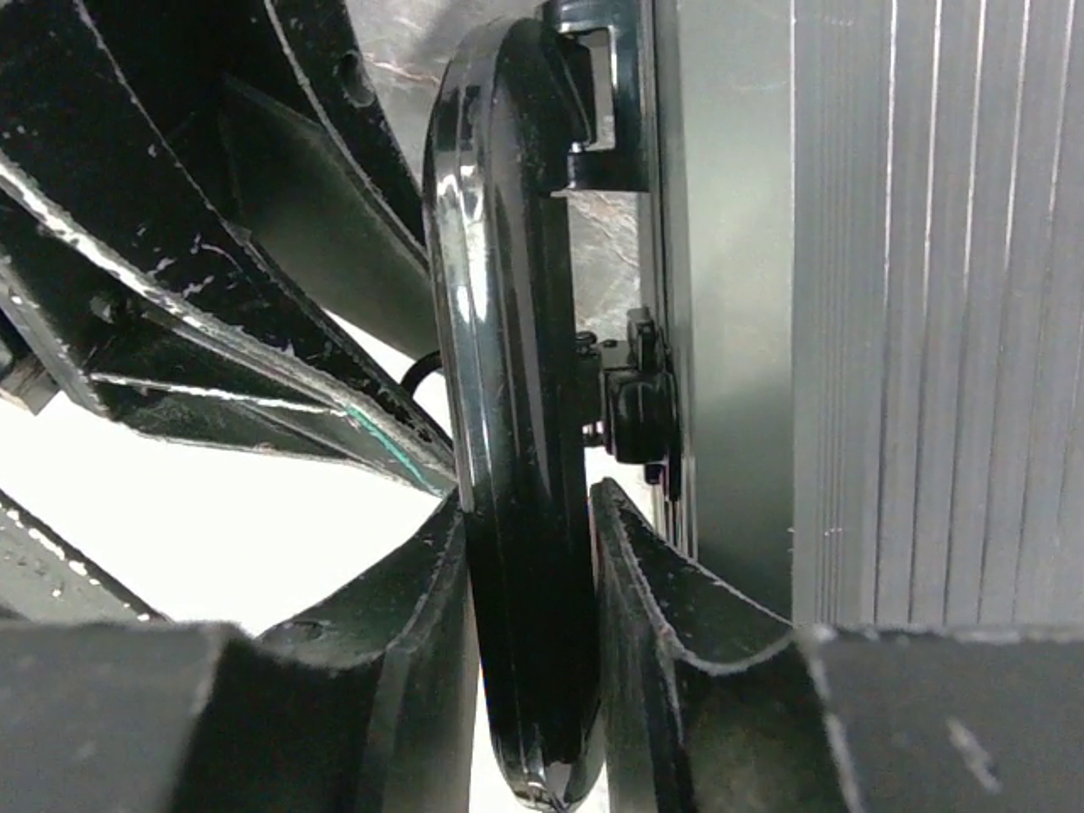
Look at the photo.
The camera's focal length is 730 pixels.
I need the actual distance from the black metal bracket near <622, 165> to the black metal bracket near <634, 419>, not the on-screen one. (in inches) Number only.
1.7
